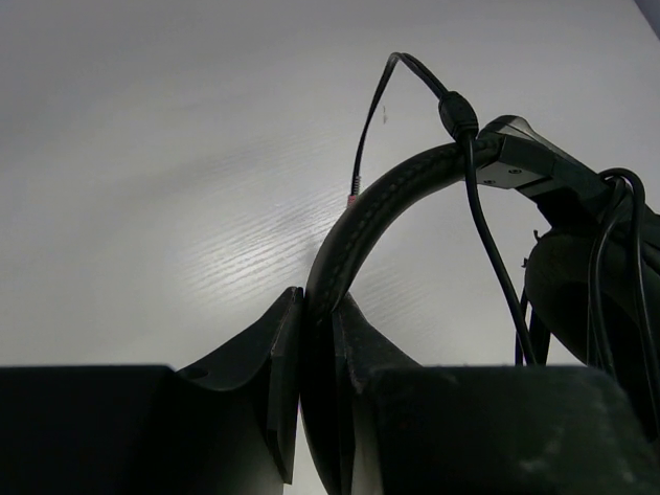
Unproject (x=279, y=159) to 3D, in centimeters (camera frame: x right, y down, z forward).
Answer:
(-4.2, -7.3, 34.1)

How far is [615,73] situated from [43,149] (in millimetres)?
605

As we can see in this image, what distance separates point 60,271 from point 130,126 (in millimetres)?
120

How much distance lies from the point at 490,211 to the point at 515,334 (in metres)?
0.115

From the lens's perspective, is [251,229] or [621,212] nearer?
[621,212]

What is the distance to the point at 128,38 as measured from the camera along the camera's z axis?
33.3cm

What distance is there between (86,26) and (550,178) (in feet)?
1.177

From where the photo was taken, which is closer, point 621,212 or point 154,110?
point 621,212

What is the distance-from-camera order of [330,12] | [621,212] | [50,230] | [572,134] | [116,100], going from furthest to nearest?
[572,134] > [330,12] > [116,100] > [50,230] > [621,212]

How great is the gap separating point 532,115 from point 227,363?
1.503 feet

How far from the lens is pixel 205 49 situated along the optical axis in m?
0.349

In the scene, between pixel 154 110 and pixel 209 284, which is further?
pixel 154 110

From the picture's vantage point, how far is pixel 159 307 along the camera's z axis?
0.287 meters

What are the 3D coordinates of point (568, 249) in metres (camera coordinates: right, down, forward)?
(0.095, 0.001, 0.161)

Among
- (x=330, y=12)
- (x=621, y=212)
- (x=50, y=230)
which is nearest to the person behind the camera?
(x=621, y=212)

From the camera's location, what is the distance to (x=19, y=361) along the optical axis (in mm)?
256

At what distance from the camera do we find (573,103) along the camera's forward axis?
1.505 feet

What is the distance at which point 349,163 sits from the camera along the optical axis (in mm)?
359

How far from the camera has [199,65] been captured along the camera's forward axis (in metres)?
0.344

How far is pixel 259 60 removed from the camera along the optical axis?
0.361 meters

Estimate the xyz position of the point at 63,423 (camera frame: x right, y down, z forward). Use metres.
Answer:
(-0.020, 0.013, 0.030)

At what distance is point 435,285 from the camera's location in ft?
1.152

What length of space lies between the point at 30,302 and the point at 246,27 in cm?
28.1
